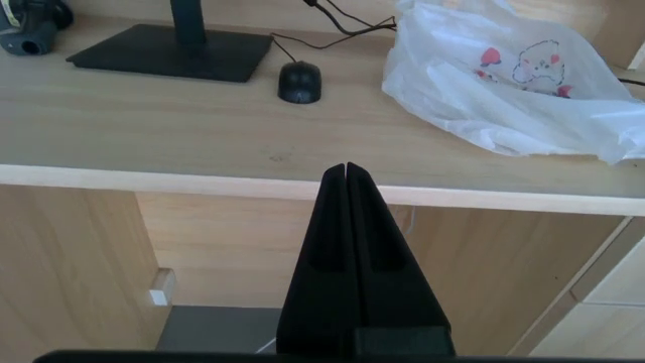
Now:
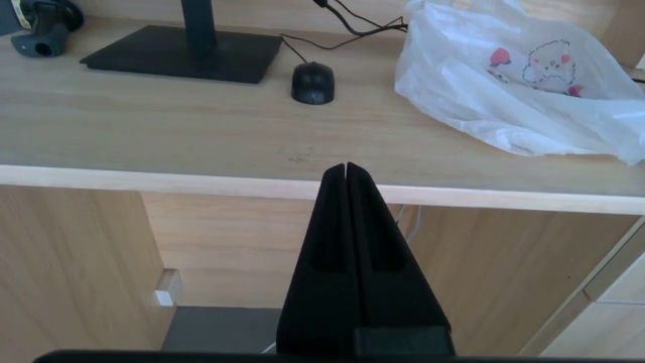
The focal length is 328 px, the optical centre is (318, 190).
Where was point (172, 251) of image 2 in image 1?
[167, 250]
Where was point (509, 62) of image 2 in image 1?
[499, 61]
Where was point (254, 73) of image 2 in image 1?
[242, 72]
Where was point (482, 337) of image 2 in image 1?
[472, 337]
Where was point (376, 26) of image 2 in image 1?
[367, 26]
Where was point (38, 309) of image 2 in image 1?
[28, 308]
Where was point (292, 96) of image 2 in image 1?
[279, 95]
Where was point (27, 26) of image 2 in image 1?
[16, 24]
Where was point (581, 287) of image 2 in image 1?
[567, 288]
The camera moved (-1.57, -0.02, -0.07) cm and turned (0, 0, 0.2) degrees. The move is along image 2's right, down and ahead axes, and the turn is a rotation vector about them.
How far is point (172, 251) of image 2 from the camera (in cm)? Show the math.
Match in image 1: (167, 250)
Lens distortion: small
Without the rotation = (167, 250) rotated by (0, 0, -0.2) degrees = (167, 251)
Disparity in x = 167 − 172 = -5 px, too small to triangulate
Estimated depth ≈ 96.9 cm
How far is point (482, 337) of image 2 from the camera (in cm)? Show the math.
Match in image 1: (472, 337)
Lens distortion: small
Without the rotation = (472, 337) rotated by (0, 0, -0.2) degrees = (473, 336)
Disparity in x = 473 − 482 = -9 px, too small to triangulate
Estimated depth ≈ 55.4 cm
